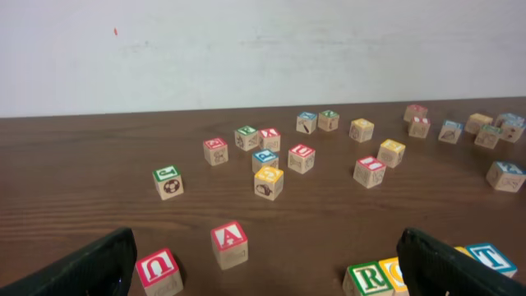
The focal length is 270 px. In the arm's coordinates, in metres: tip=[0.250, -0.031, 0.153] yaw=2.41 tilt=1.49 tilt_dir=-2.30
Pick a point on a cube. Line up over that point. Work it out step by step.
Cube: at (167, 176)
Going straight down, the gripper lands: below the image
Gap right in the image ≈ -0.125 m
Gap up in the image ≈ 0.216 m
Image right, in the arm's axes = (cos(yaw), sin(yaw)) = (cos(2.41), sin(2.41)) = (-0.744, 0.668)
Image up, in the arm's axes = (-sin(yaw), cos(yaw)) = (-0.668, -0.744)
Move = gap right · image right + gap up · image up = -0.125 · (-0.744, 0.668) + 0.216 · (-0.668, -0.744) = (-0.051, -0.244) m
Target = tip + move = (0.250, -0.031) + (-0.051, -0.244) = (0.199, -0.275) m
Distance to move = √((-0.051)² + (-0.244)²) = 0.249 m
Lined up to begin with (within 0.02 m)? 0.249 ≥ 0.02, so no
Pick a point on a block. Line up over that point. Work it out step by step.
Block: at (158, 268)
Going straight down, the gripper lands: below the image
Gap right in the image ≈ -0.091 m
Gap up in the image ≈ 0.082 m
Image right, in the arm's axes = (cos(yaw), sin(yaw)) = (cos(2.41), sin(2.41)) = (-0.744, 0.668)
Image up, in the arm's axes = (-sin(yaw), cos(yaw)) = (-0.668, -0.744)
Move = gap right · image right + gap up · image up = -0.091 · (-0.744, 0.668) + 0.082 · (-0.668, -0.744) = (0.013, -0.122) m
Target = tip + move = (0.250, -0.031) + (0.013, -0.122) = (0.263, -0.153) m
Distance to move = √(0.013² + (-0.122)²) = 0.123 m
Lined up to begin with (within 0.02 m)? 0.123 ≥ 0.02, so no
